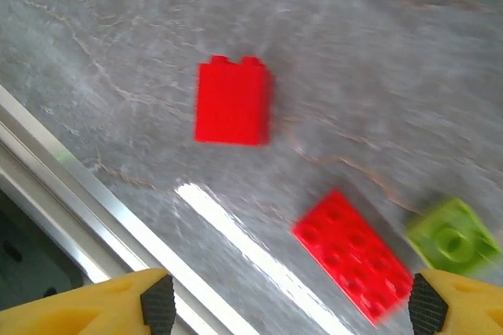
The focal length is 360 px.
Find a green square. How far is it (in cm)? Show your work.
Position in the image: (452, 240)
Opposite edges: (424, 259), (481, 222)
Span in the image = sqrt((481 - 424)**2 + (259 - 222)**2) = 68 px
Real span ~ 3.1 cm
Depth = focal length * real span / span in the image = 360 * 3.1 / 68 = 16.4 cm
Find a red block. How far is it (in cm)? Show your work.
Position in the image: (233, 101)
Opposite edges: (231, 144), (236, 62)
Span in the image = sqrt((236 - 231)**2 + (144 - 62)**2) = 82 px
Real span ~ 3.9 cm
Depth = focal length * real span / span in the image = 360 * 3.9 / 82 = 17.1 cm
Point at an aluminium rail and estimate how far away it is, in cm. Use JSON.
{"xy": [76, 199], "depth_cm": 21.7}
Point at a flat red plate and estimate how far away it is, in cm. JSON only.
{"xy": [365, 256], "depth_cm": 17.8}
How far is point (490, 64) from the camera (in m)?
0.185
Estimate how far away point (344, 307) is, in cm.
19.9
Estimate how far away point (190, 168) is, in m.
0.207
